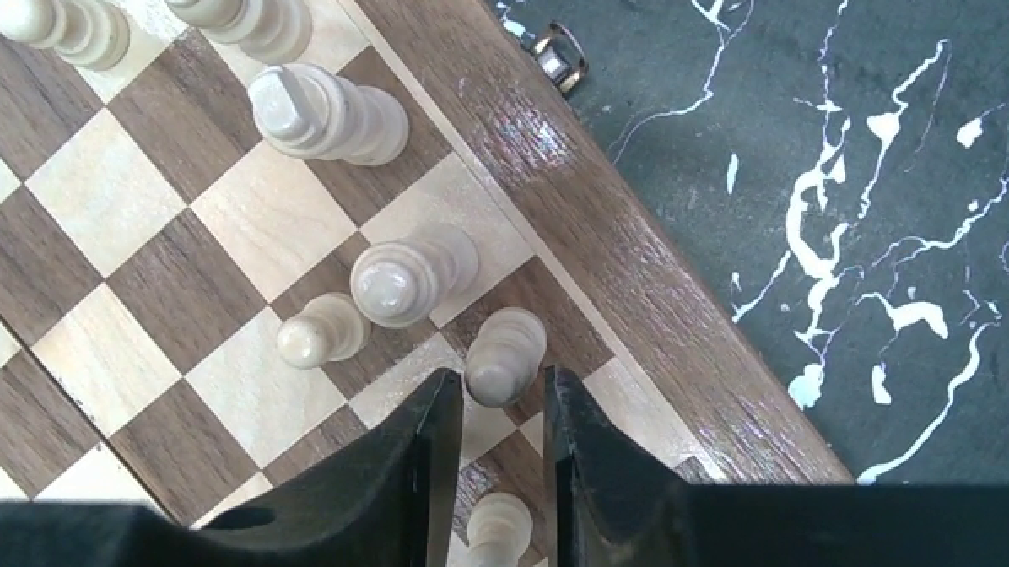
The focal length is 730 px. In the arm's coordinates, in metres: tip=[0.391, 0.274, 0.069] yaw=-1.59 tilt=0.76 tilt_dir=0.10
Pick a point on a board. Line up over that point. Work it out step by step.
Board: pixel (80, 240)
Spot straight below the gripper: (497, 384)
Offset right in the picture ≈ -0.108 m
Offset up in the picture ≈ 0.029 m
Picture right, in the arm's axes = (cos(yaw), sin(yaw)) = (cos(-1.59), sin(-1.59)) = (-0.019, -1.000)
Picture up, in the arm's axes = (-sin(yaw), cos(yaw)) = (1.000, -0.019)
Move = offset right × picture right + offset up × picture up = -0.108 × (-0.019, -1.000) + 0.029 × (1.000, -0.019) = (0.031, 0.107) m
Target = tip + move = (0.391, 0.274) + (0.031, 0.107) = (0.422, 0.381) m
Length of the move = √(0.031² + 0.107²) = 0.111 m
Lined up already (within 0.02 m)? 0.111 ≥ 0.02, so no
